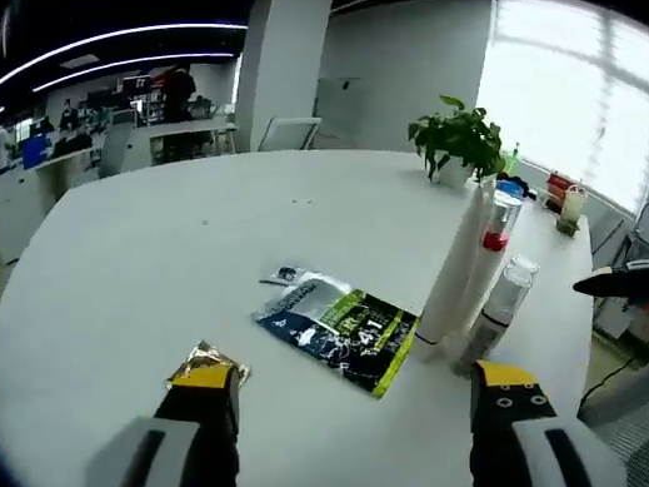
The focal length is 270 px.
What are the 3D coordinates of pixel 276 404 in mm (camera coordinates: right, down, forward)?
(-43, 134, 189)

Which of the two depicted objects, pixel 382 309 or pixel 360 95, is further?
pixel 360 95

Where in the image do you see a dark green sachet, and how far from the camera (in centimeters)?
(338,323), 27.4 centimeters

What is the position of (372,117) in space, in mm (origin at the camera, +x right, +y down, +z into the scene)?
(539, -1525, 2886)

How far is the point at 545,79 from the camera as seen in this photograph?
1292mm

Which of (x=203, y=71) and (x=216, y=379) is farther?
(x=203, y=71)

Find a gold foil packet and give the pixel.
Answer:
[206, 361]

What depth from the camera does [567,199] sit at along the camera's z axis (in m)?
0.617

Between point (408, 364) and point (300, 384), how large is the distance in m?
0.107

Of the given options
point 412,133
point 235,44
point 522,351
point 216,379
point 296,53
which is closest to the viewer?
point 216,379

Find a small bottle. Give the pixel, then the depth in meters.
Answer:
(500, 301), 0.170 meters

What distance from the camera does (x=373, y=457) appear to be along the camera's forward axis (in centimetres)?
15.0

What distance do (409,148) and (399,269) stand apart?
102.17 inches

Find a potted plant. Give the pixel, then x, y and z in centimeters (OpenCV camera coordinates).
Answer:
(457, 142), at (42.7, -33.8, 74.4)

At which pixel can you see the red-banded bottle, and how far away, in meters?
(497, 217), 0.200 meters

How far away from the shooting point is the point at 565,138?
52.49 inches

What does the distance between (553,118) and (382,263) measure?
7.536ft

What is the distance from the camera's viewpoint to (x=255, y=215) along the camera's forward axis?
1.632 feet

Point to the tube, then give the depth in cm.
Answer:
(457, 267), 17.7 cm

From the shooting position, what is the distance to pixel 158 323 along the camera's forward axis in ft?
0.803

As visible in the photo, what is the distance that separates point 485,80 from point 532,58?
21.71 inches

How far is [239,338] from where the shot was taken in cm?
24.8

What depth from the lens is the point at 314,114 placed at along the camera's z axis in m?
3.662
